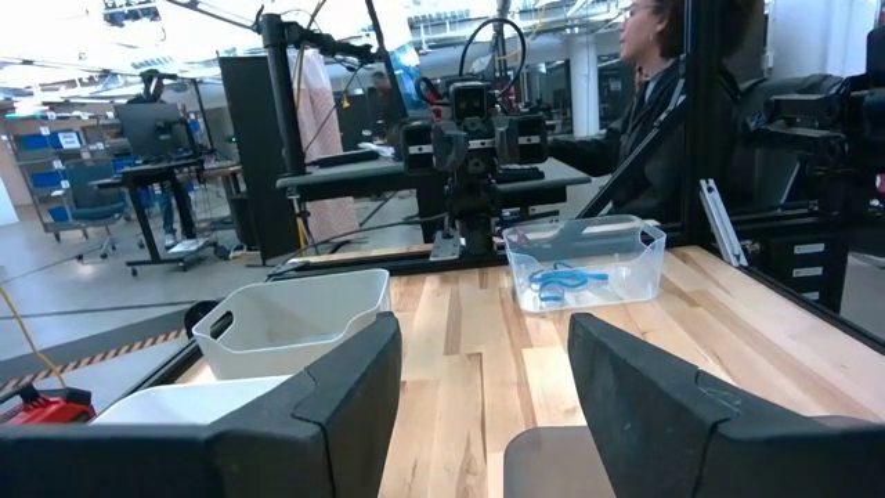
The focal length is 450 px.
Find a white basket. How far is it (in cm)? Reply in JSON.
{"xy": [291, 318], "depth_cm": 57.8}
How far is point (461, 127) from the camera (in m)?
0.59
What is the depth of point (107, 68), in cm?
460.1
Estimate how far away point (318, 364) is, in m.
0.08
